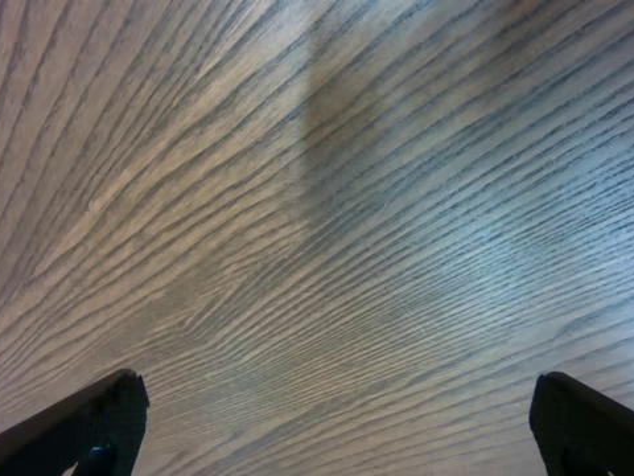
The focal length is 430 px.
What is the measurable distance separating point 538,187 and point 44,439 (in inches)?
5.76

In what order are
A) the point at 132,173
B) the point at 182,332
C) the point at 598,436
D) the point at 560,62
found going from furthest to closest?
the point at 182,332 > the point at 132,173 > the point at 560,62 > the point at 598,436

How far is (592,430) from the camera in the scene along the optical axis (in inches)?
2.81

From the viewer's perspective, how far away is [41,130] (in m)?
0.187

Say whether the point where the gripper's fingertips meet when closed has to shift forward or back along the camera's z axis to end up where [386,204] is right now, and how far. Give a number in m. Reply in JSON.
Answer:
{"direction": "forward", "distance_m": 0.067}

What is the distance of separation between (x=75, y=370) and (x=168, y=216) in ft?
0.608

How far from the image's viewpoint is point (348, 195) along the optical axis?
164 mm

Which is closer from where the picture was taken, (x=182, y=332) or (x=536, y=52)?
(x=536, y=52)

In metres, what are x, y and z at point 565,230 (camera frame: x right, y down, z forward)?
(0.089, -0.003, 0.148)

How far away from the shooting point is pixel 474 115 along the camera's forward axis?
134 millimetres

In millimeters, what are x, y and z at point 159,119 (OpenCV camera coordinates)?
(-61, -46, 168)

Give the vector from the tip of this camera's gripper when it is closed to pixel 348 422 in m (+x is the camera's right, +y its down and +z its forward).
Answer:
(0.014, 0.076, 0.162)

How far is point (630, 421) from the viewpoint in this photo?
66mm

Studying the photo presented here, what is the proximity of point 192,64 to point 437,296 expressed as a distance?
5.19 inches

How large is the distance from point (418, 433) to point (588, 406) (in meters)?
0.191

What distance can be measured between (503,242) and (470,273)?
0.063 feet

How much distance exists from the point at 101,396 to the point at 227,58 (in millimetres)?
112

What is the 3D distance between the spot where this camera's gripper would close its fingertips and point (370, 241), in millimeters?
88

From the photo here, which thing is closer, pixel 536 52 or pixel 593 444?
pixel 593 444

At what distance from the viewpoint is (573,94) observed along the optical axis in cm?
12.2

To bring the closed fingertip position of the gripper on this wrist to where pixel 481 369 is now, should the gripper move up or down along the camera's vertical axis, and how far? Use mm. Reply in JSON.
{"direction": "down", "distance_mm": 28}

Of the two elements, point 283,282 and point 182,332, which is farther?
point 182,332

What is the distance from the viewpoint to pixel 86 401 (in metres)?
0.077

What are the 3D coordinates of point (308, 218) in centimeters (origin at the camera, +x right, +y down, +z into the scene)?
(-0.3, -0.8, 17.6)

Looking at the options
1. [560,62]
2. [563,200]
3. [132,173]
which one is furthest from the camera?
[132,173]

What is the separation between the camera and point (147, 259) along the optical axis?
21.8cm

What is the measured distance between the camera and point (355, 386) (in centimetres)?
23.4
